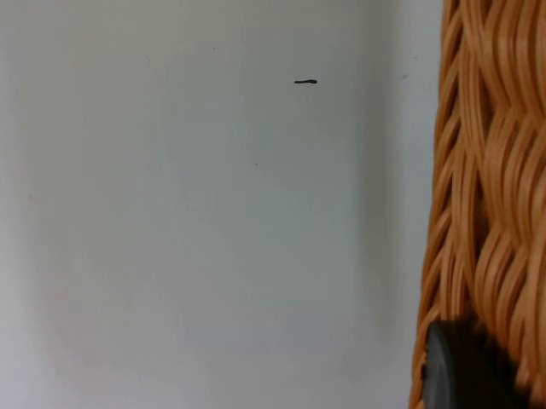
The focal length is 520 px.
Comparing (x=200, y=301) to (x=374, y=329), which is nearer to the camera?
(x=200, y=301)

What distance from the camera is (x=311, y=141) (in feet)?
1.046

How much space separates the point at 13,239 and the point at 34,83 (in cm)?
8.0

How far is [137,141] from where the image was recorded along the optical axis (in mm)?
284

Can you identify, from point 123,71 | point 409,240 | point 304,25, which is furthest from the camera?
point 409,240

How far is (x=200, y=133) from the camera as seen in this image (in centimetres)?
29.5

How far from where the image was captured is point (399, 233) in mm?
350

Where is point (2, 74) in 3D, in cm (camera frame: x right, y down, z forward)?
(-13.3, -6.8, 25.8)

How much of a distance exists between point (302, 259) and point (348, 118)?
9.2cm

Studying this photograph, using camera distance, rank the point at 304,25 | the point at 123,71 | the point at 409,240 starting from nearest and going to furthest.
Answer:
the point at 123,71 → the point at 304,25 → the point at 409,240

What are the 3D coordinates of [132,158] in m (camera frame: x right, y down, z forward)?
(-0.078, -0.031, 0.284)

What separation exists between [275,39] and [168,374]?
0.671ft

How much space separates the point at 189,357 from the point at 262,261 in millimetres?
71

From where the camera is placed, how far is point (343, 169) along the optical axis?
12.95 inches

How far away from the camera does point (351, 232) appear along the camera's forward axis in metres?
0.337

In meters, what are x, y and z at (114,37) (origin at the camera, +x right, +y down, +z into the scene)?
(-0.083, -0.092, 0.272)

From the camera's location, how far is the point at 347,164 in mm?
329

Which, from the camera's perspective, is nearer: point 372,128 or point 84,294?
point 84,294

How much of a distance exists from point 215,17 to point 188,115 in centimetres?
5.5

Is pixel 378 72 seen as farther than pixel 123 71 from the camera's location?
Yes

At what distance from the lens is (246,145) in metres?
0.305

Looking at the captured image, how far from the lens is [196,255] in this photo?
0.304m

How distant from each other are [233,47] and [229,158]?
0.062 meters
